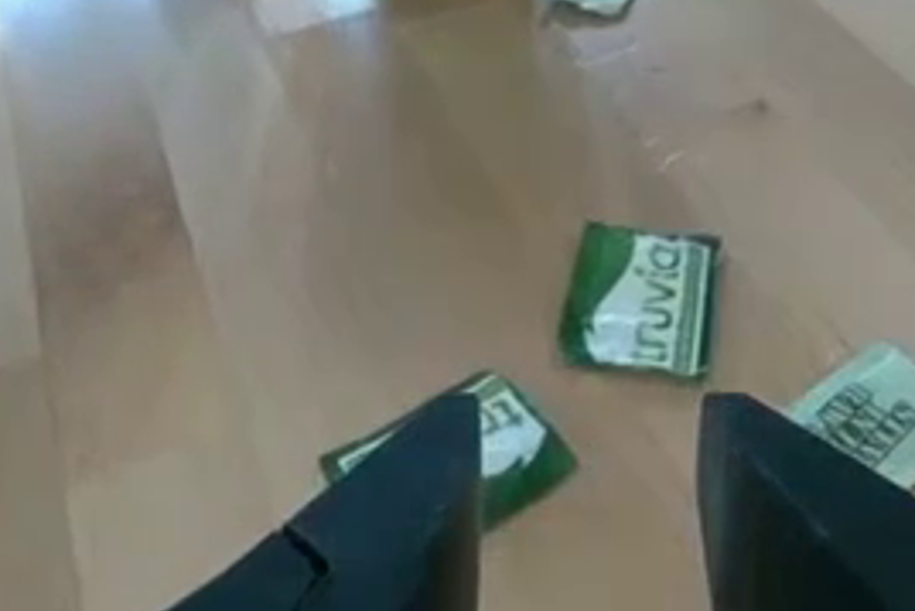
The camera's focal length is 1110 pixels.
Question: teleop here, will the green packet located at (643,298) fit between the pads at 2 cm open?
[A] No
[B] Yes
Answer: [A]

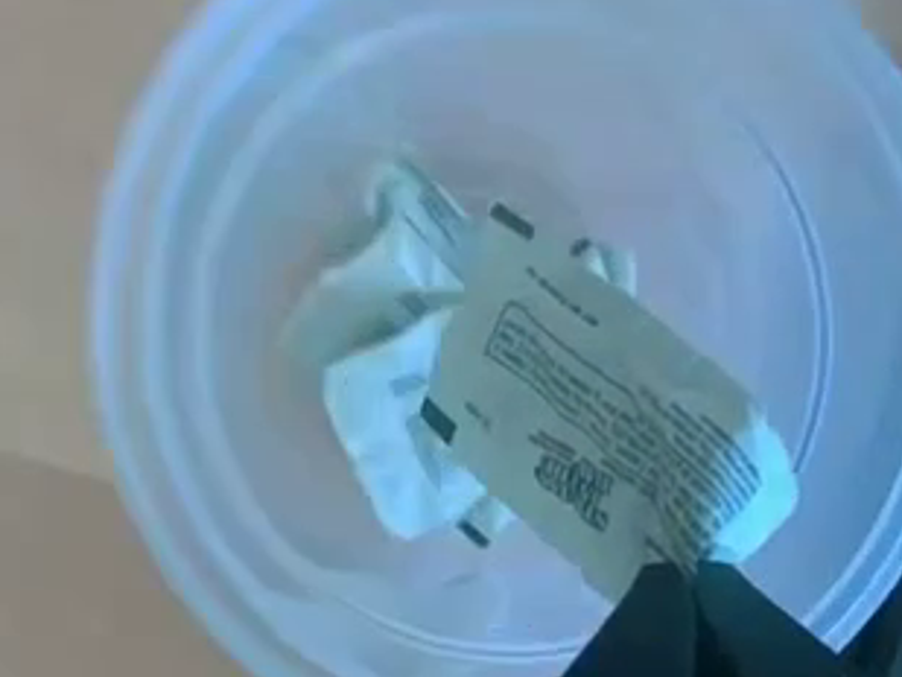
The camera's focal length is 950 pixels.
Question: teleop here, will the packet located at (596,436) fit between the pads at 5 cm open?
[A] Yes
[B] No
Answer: [A]

